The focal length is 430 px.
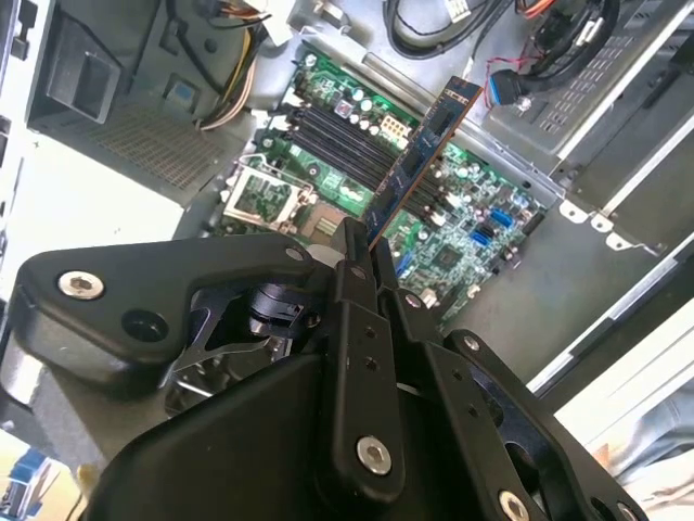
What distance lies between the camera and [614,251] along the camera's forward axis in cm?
29.4

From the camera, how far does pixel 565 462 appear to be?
87 mm

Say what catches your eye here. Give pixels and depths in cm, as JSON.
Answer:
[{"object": "ram", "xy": [425, 147], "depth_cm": 14.8}]

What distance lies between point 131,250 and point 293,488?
2.11 inches

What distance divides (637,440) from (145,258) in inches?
40.04

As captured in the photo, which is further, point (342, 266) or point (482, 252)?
point (482, 252)

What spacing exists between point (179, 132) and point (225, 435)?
289 millimetres

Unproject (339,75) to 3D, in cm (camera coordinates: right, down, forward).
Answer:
(-0.5, -14.1, 32.7)

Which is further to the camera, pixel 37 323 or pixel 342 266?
pixel 342 266

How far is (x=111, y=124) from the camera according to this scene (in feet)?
0.846

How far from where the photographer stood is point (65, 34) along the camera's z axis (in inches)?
7.51

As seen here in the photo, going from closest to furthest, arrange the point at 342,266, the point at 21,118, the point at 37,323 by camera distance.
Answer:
1. the point at 37,323
2. the point at 342,266
3. the point at 21,118

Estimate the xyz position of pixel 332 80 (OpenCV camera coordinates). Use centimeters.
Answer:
(-1.1, -13.8, 32.9)

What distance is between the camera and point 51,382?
2.51 inches

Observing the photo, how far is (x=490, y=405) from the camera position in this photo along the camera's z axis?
103 millimetres

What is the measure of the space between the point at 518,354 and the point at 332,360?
28.6cm

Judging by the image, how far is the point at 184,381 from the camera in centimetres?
29.0

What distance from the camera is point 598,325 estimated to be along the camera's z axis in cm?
25.0
